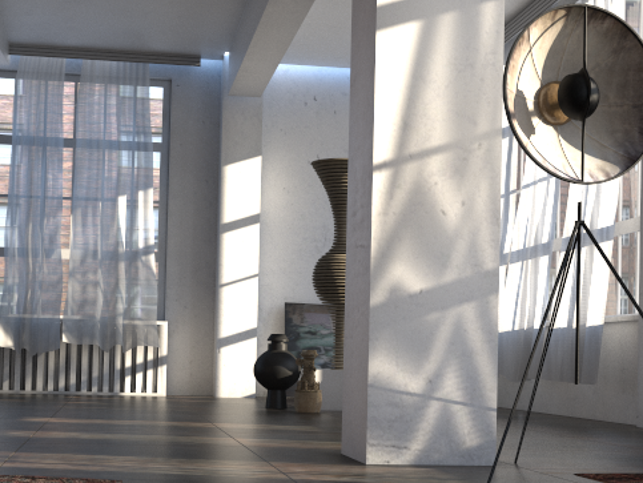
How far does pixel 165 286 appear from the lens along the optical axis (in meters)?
13.8

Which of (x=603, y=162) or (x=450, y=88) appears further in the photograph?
(x=450, y=88)

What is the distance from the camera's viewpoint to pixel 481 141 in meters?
5.31

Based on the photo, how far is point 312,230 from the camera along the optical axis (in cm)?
1423

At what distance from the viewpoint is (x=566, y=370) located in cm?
990

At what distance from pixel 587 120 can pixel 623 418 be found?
501 centimetres

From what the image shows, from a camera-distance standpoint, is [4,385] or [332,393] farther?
[4,385]

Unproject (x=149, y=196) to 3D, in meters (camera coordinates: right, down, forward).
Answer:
(-1.99, -0.52, 13.67)

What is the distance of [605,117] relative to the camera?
5.02 meters

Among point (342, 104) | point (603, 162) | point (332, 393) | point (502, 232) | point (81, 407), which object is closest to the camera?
point (603, 162)

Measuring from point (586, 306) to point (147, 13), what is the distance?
5.53 m

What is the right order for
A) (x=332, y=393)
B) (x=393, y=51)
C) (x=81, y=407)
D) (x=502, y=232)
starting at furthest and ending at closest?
(x=502, y=232) → (x=332, y=393) → (x=81, y=407) → (x=393, y=51)

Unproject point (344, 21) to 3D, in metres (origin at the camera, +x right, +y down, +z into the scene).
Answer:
(0.23, -2.27, 12.43)

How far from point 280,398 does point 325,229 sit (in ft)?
12.6

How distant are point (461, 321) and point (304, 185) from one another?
30.0 ft

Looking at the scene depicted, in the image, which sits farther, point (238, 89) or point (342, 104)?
point (342, 104)

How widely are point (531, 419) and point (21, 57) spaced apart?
24.2ft

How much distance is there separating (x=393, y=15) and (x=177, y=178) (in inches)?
352

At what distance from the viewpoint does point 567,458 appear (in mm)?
5698

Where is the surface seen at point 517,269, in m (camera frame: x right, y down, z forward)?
(1.91, 0.28, 11.56)

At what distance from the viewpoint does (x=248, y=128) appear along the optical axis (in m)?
13.8

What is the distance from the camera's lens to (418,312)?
17.0 ft

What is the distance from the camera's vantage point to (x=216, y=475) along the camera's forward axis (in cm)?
442
